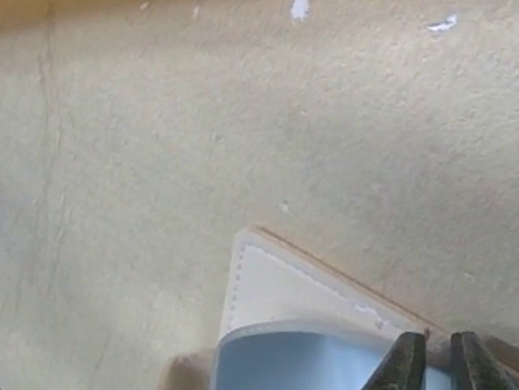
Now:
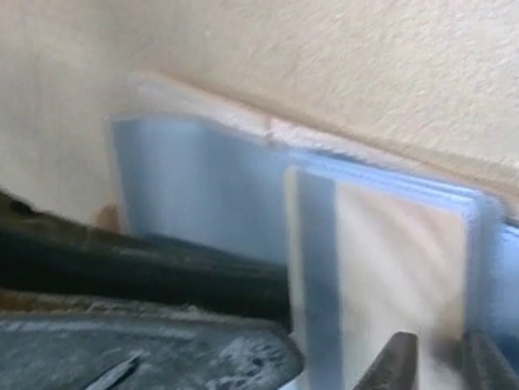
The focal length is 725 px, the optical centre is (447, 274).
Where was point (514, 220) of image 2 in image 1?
out of view
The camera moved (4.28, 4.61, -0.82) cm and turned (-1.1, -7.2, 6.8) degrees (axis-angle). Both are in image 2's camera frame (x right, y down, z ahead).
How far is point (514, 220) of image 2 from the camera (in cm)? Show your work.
Match in image 1: out of view, so can't triangulate
Estimated depth ≈ 14.6 cm
